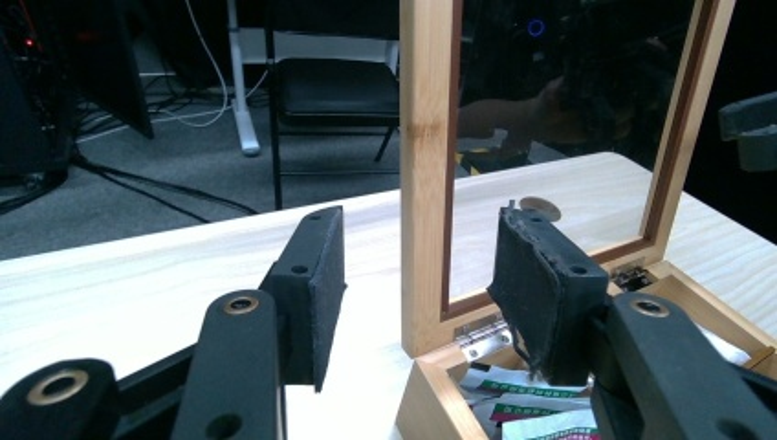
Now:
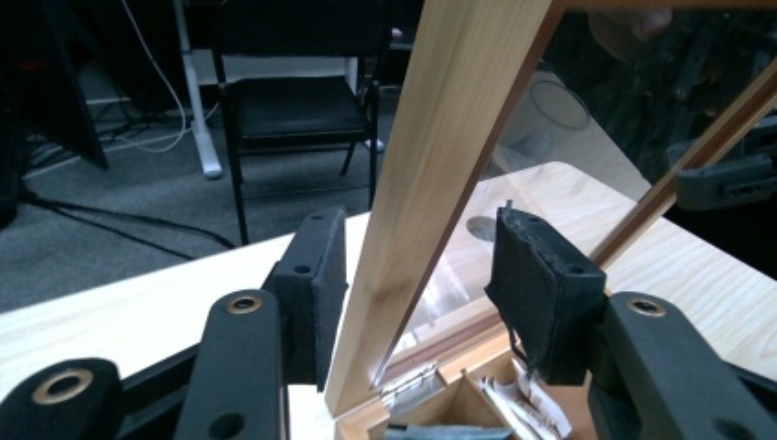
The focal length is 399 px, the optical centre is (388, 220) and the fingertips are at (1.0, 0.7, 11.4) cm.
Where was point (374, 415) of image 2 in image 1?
[452, 357]
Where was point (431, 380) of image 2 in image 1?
[504, 333]
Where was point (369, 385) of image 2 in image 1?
[443, 333]
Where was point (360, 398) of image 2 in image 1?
[435, 344]
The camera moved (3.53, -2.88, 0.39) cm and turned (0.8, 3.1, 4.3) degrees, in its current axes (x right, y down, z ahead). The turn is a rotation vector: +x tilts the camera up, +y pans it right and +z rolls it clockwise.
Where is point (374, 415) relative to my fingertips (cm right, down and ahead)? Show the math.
In image 1: (452, 357)
Lens distortion: small
Without the rotation = (452, 357) rotated by (-0.8, -3.1, -4.3) degrees = (441, 358)
Parallax in x = 441 - 374 = 67 px
Pixels from centre = 441 - 388 = 53 px
Depth = (focal length × move right - pixels from centre × move ahead) / parallax = (399 × 3.53 - 53 × 0.39) / 67 = (1408.47 - 20.67) / 67 = 1387.8 / 67 = 20.7 cm
Right of the camera = (x - centre x) × depth / focal length = (374 - 388) × 20.7 / 399 = -0.7 cm
Down from the camera = (y - centre y) × depth / focal length = (415 - 220) × 20.7 / 399 = 10.1 cm
Offset = (right, down, depth) - fingertips = (-0.7, 10.1, 20.7) - (1.0, 0.7, 11.4) = (-1.7, 9.4, 9.3) cm
Between the fingers? no
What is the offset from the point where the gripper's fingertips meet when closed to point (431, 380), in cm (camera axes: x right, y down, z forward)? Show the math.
In image 1: (504, 333)
Lens distortion: small
Without the rotation = (504, 333) rotated by (-0.8, -3.1, -4.3) degrees = (490, 329)
Parallax in x = 490 - 431 = 59 px
Pixels from centre = 490 - 388 = 102 px
Depth = (focal length × move right - pixels from centre × move ahead) / parallax = (399 × 3.53 - 102 × 0.39) / 59 = (1408.47 - 39.78) / 59 = 1368.69 / 59 = 23.2 cm
Right of the camera = (x - centre x) × depth / focal length = (431 - 388) × 23.2 / 399 = 2.5 cm
Down from the camera = (y - centre y) × depth / focal length = (380 - 220) × 23.2 / 399 = 9.3 cm
Offset = (right, down, depth) - fingertips = (2.5, 9.3, 23.2) - (1.0, 0.7, 11.4) = (1.5, 8.6, 11.8) cm
Between the fingers? no
